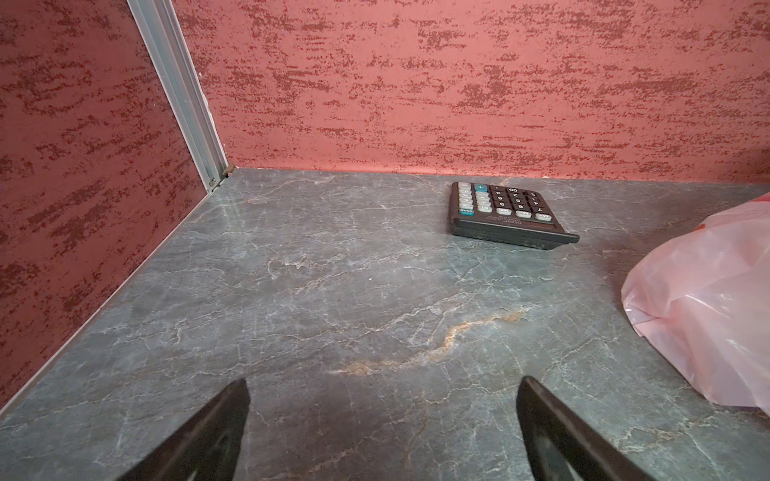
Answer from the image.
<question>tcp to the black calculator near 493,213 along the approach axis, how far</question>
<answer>22.9 cm</answer>
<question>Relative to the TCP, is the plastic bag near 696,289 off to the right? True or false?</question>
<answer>true</answer>
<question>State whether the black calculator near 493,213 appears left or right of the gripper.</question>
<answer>right</answer>
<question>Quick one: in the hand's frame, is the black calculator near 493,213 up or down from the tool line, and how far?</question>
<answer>down: 2.8 cm</answer>
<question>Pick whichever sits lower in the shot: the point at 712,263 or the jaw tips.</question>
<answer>the jaw tips</answer>
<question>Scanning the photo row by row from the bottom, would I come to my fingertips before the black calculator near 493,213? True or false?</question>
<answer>true</answer>
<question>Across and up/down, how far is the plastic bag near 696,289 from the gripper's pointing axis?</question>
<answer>right: 23.1 cm, then down: 3.1 cm</answer>
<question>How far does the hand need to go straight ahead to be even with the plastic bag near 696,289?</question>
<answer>9.6 cm</answer>
